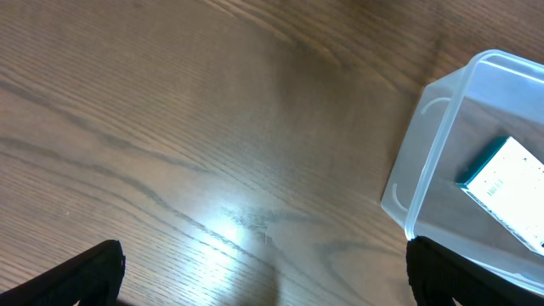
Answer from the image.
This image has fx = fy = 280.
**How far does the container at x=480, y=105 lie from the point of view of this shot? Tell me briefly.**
330 mm, roughly.

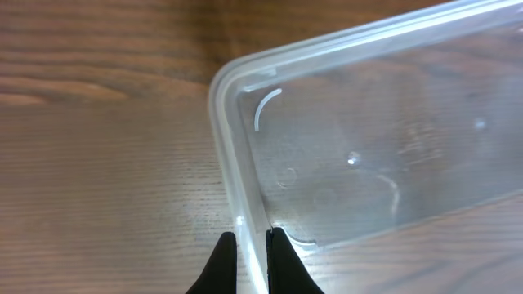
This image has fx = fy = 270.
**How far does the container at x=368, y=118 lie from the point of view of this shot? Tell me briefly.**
227 mm, roughly.

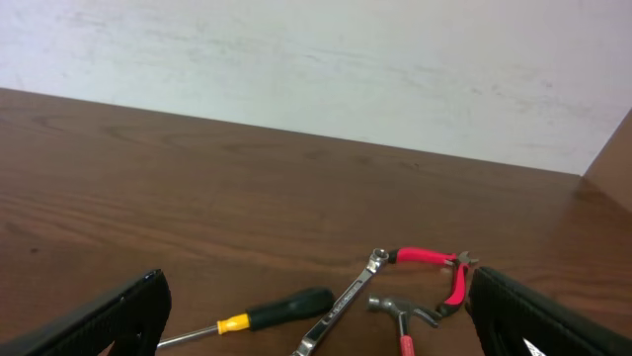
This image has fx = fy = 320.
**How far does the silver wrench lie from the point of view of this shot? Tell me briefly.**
339 mm, roughly.

